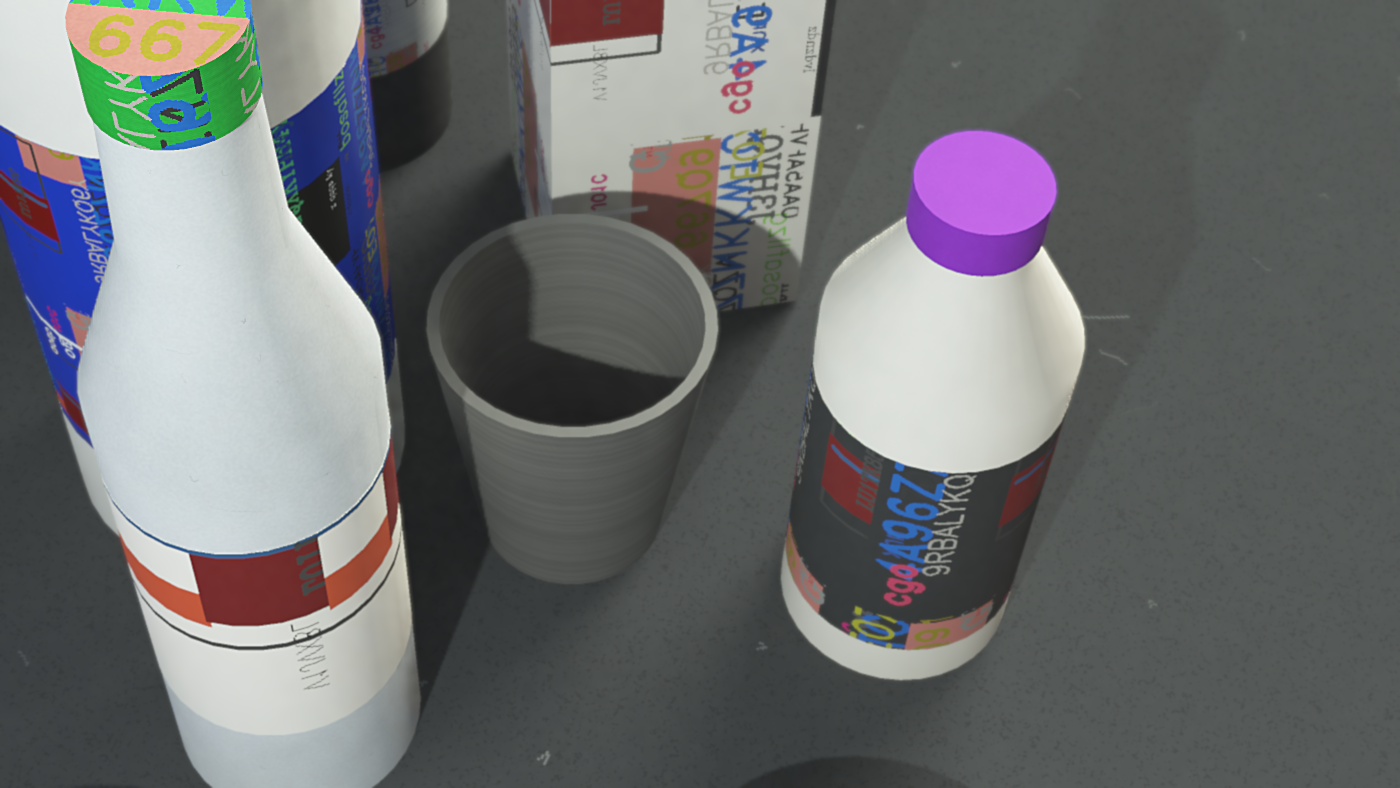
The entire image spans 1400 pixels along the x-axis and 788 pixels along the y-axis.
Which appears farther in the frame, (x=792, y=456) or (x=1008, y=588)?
(x=792, y=456)

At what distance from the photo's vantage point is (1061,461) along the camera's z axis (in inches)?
22.94

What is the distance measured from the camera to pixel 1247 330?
2.021 ft

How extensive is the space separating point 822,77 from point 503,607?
162 mm

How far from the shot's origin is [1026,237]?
1.405 feet

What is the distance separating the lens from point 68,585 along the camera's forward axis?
21.31 inches

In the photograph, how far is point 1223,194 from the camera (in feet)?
2.133

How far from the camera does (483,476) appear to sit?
1.692 ft

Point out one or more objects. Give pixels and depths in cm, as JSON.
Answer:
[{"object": "bottle", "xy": [932, 416], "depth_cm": 45.1}]

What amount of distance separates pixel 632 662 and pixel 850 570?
0.221ft

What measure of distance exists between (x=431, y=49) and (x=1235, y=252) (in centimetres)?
25.2

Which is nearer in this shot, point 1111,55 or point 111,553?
point 111,553

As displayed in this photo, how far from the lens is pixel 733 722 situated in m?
0.526

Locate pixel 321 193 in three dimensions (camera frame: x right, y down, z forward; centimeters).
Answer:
(-8.4, -4.4, 45.8)

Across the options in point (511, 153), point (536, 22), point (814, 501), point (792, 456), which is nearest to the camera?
point (814, 501)

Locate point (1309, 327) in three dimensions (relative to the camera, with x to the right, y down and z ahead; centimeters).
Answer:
(18.2, -2.0, 61.8)

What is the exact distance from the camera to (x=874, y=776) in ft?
1.703

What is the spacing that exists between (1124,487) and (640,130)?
168mm
